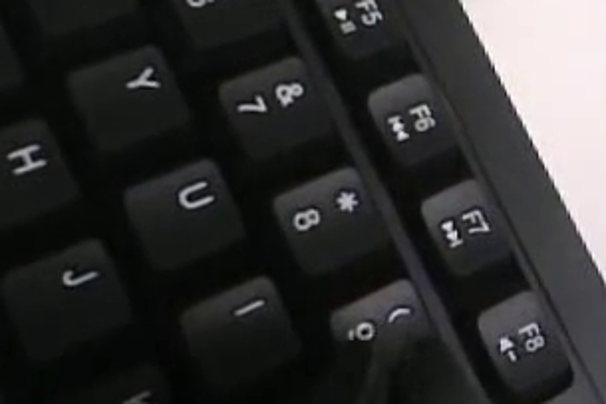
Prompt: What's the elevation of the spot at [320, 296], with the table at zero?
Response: It's 2.3 centimetres up.

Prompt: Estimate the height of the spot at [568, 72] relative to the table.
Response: It's 0.0 centimetres up.

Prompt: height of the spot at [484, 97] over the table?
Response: It's 2.1 centimetres up.

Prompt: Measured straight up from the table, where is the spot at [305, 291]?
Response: Its height is 2.2 centimetres.

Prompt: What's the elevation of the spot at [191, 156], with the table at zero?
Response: It's 2.0 centimetres up.

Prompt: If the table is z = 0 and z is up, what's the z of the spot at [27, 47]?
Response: Its height is 2.0 centimetres.

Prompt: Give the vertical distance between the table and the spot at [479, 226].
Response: Its height is 2.4 centimetres.

